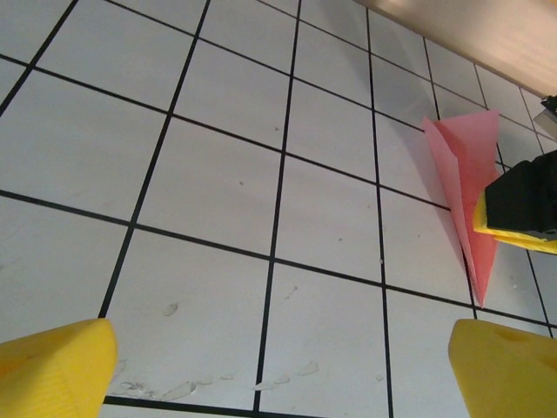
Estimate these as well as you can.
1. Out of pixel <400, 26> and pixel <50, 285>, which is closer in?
pixel <50, 285>
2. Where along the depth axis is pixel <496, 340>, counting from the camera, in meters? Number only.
0.08
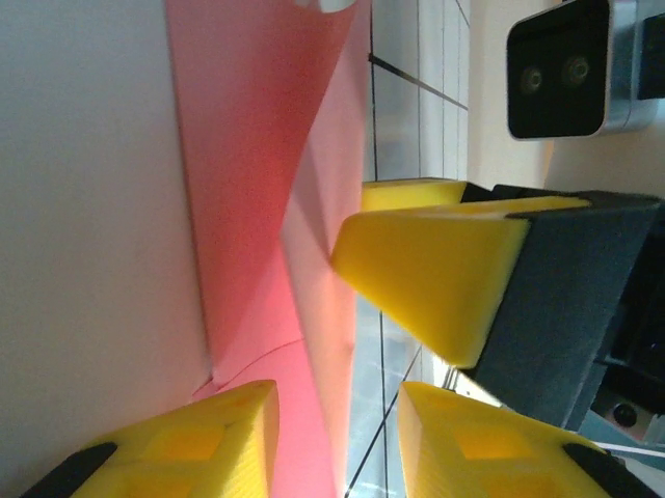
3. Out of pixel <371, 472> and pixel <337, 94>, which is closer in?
pixel <337, 94>
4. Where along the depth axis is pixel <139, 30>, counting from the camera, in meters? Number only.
0.08
